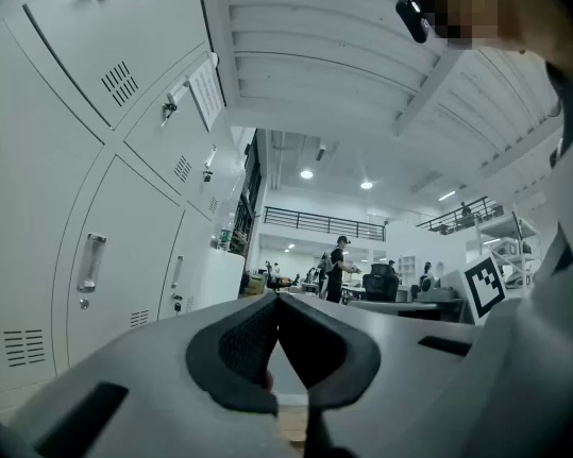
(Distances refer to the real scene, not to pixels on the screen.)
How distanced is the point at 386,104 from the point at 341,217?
438.0 cm

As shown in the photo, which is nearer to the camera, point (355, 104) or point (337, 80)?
point (337, 80)

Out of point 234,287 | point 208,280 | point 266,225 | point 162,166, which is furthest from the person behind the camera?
point 266,225

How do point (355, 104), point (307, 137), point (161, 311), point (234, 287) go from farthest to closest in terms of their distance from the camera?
point (307, 137), point (355, 104), point (234, 287), point (161, 311)

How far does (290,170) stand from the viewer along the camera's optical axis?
5086 mm

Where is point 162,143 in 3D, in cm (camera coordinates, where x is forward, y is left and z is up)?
(29.2, 29.9, 20.2)

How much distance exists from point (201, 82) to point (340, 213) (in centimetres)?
556.2

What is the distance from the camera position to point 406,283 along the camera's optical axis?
5.213 m

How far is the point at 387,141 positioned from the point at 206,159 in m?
1.857

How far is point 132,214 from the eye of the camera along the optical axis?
25.4cm

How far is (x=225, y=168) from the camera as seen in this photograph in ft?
2.441

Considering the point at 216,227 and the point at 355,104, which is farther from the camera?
the point at 355,104

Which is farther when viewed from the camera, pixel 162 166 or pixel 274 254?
pixel 274 254

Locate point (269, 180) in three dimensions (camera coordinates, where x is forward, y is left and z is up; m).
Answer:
(5.298, 0.576, 1.676)

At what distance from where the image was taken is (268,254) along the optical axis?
535.9 centimetres

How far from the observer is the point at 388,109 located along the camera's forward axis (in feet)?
4.262

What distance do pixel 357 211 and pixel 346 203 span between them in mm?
526

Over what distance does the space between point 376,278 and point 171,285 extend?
222.2 centimetres

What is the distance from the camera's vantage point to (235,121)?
4.822 feet

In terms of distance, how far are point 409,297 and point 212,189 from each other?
6.422m

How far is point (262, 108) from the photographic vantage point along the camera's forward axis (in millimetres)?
1358

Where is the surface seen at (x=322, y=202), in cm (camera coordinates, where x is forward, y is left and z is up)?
(546.5, -126.0, 91.4)

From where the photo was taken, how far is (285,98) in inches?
54.41
